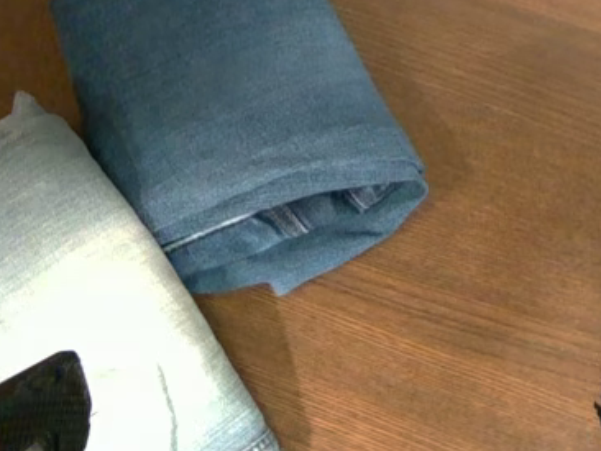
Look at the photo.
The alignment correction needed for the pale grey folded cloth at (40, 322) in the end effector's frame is 16.5 centimetres to the left and 11.5 centimetres down.
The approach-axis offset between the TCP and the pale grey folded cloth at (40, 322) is 15.1 centimetres.
